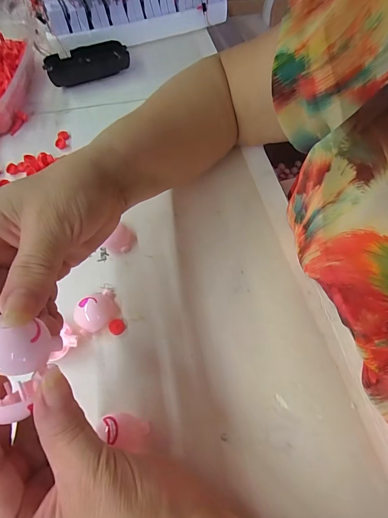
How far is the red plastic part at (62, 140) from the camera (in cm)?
37.4
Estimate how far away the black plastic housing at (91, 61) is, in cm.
43.7
